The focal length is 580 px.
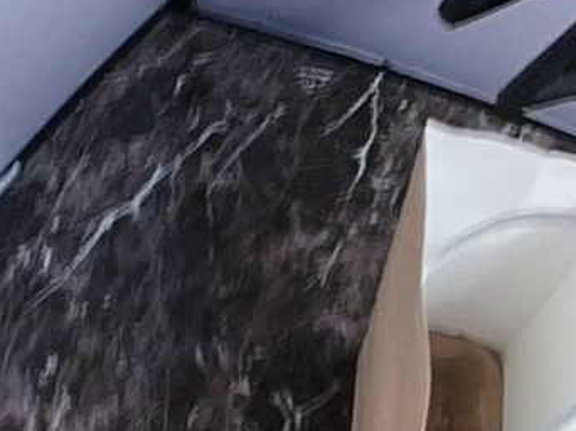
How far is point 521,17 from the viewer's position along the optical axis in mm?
592

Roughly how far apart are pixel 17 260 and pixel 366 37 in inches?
19.46

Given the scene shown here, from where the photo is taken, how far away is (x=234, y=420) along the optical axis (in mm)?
427

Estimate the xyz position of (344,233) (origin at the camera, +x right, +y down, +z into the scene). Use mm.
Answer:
(51, 16, 525)

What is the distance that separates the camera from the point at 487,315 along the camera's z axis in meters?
0.368

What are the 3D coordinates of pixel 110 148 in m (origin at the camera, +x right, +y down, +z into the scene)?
(-0.187, -0.070, 0.587)

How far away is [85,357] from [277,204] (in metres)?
0.224

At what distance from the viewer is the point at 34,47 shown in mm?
569

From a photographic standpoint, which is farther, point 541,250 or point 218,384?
point 218,384

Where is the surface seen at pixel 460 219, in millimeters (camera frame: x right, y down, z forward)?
(86, 2, 279)

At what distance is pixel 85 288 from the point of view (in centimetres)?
49.2

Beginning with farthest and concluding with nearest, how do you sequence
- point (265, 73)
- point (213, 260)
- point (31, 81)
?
point (265, 73) > point (31, 81) > point (213, 260)

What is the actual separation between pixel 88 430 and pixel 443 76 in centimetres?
57.8

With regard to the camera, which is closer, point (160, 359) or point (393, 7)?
point (160, 359)

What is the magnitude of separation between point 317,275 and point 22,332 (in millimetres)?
266

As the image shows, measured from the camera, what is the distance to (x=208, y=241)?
52.1 cm

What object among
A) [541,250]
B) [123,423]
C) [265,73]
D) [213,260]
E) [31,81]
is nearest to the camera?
[541,250]

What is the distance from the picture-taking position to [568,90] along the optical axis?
0.792ft

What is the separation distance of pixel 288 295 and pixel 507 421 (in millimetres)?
211

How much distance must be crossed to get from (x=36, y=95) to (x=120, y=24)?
0.158 m

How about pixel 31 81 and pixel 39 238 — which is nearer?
pixel 39 238

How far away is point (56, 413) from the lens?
0.426 metres

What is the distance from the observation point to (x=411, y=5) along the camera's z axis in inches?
25.62
